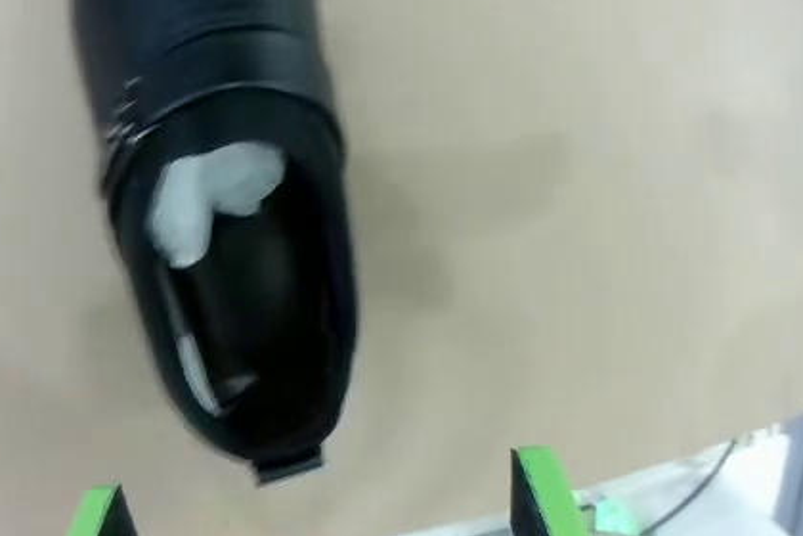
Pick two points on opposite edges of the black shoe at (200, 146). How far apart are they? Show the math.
True size ≈ 7.1 cm
Opposite edges: (105, 163), (337, 124)
Apparent size = sqrt((337 - 105)^2 + (163 - 124)^2) = 235 px
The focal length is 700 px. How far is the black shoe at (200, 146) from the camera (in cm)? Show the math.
Depth = focal length * true size / apparent size = 700 * 7.1 / 235 = 21.1 cm
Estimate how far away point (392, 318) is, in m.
0.31
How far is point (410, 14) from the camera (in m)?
0.28
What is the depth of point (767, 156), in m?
0.34
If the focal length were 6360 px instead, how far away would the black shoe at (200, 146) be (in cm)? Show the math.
Depth = focal length * true size / apparent size = 6360 * 7.1 / 235 = 192.2 cm
